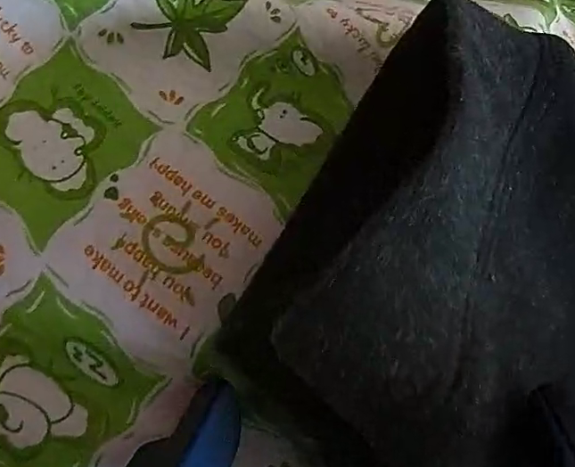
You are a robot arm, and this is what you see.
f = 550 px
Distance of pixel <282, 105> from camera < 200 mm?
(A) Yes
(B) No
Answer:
A
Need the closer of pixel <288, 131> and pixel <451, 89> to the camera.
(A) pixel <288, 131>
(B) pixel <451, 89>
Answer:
B
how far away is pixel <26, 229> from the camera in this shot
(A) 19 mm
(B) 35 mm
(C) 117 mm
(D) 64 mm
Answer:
C
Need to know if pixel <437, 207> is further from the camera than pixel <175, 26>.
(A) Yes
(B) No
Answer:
B
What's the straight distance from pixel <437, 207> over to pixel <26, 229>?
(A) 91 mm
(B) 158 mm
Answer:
A
